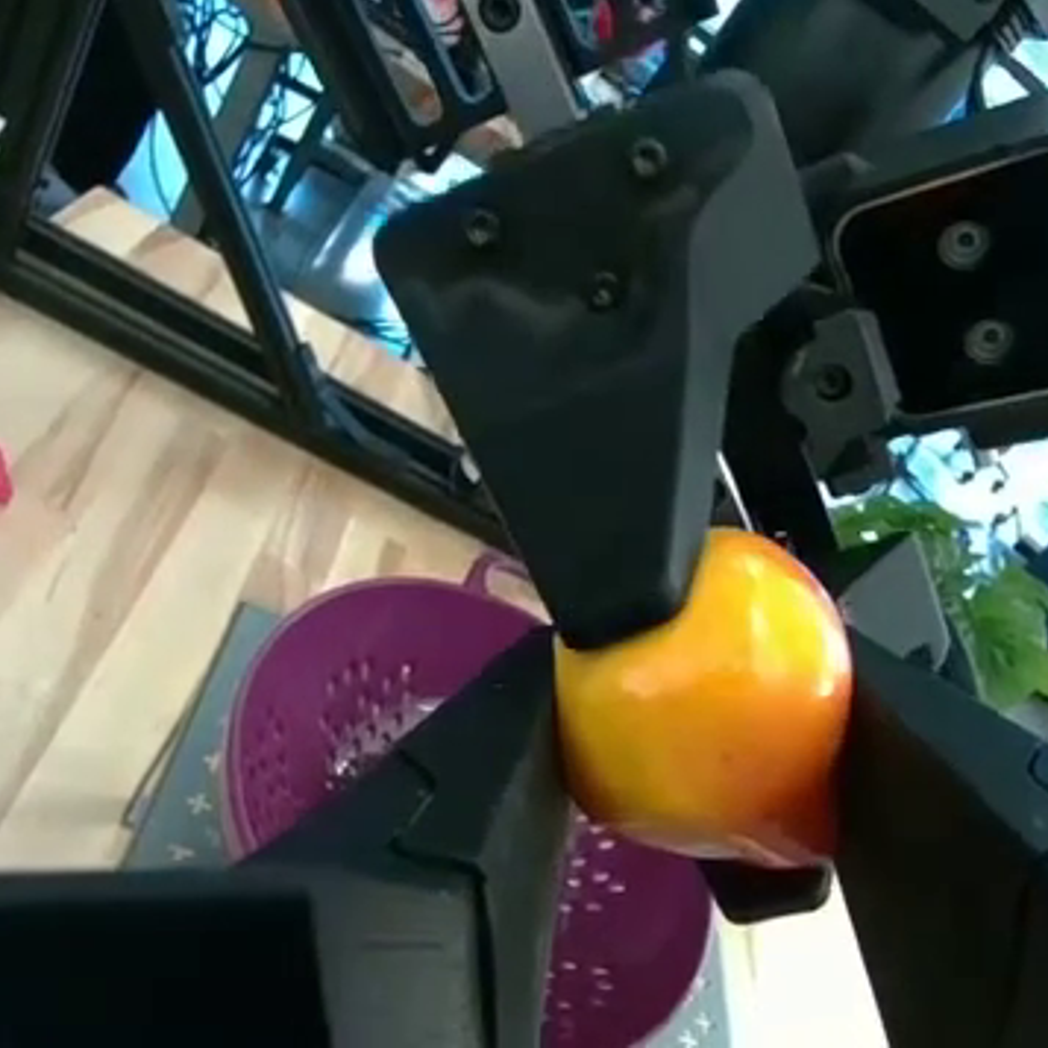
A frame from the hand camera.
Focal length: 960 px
For the orange fruit versus the purple colander, the deeper object is the purple colander.
To grasp the orange fruit, the gripper must open about 2.7 cm.
Between the purple colander at (295, 708) and the orange fruit at (708, 711), the distance is 20.7 cm.
